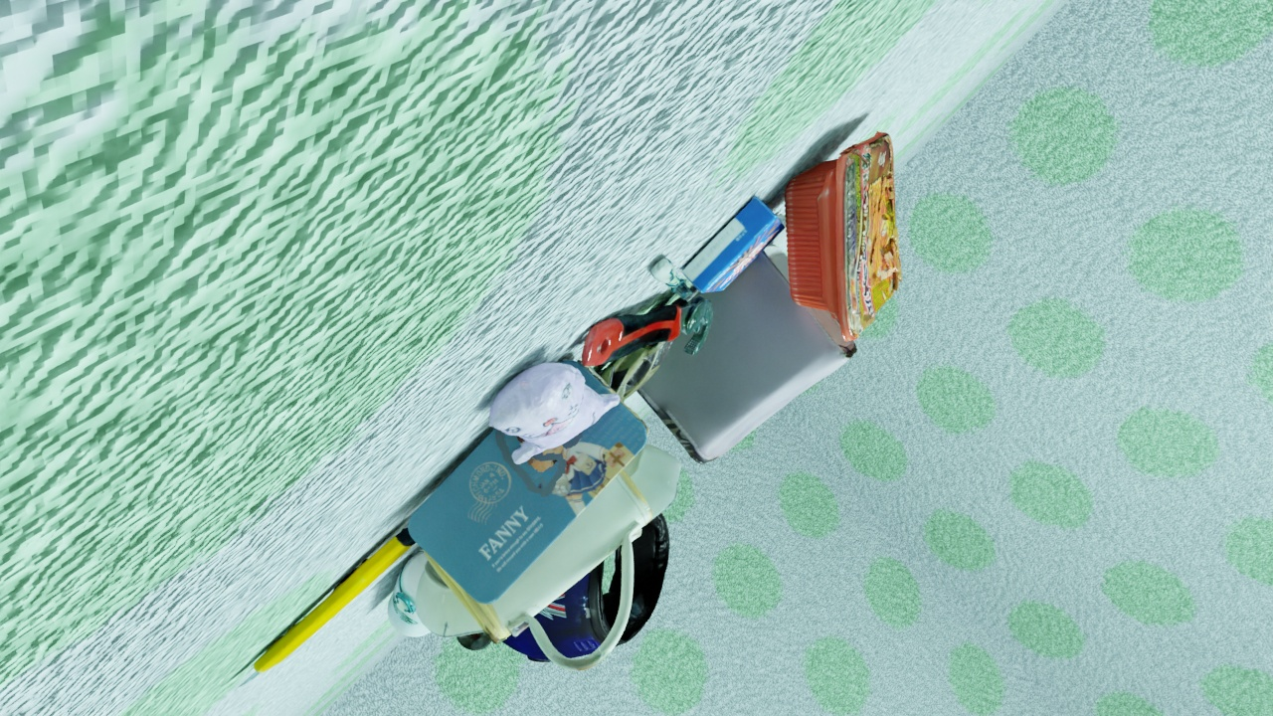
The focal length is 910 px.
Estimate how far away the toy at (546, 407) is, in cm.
57.3
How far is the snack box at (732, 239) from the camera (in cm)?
79.3
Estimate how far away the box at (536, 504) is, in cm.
65.0
